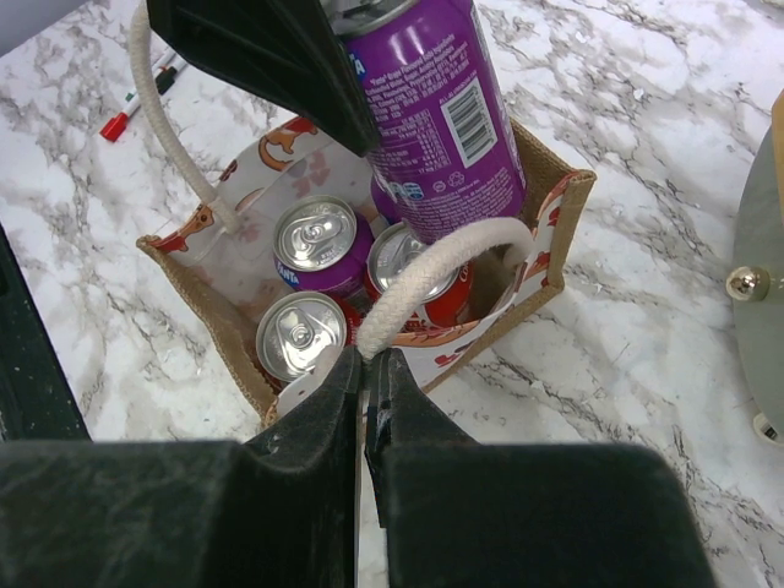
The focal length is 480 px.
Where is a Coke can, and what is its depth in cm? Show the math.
Location: (306, 321)
Edges: (260, 359), (344, 302)
Size in pixels = √((344 − 260)² + (359 − 302)²) = 102 px
True size ≈ 5.7 cm
Depth = focal length × true size ÷ size in pixels = 480 × 5.7 ÷ 102 = 26.8 cm
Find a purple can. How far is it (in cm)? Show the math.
Location: (322, 238)
Edges: (274, 250), (367, 254)
Size in pixels = √((367 − 274)² + (254 − 250)²) = 93 px
True size ≈ 5.8 cm
Depth = focal length × true size ÷ size in pixels = 480 × 5.8 ÷ 93 = 29.9 cm
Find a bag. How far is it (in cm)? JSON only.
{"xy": [222, 272], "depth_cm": 31.3}
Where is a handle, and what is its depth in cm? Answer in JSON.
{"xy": [142, 86], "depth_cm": 22.6}
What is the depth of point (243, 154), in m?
0.281
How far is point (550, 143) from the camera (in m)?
0.425
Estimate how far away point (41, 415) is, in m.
0.412
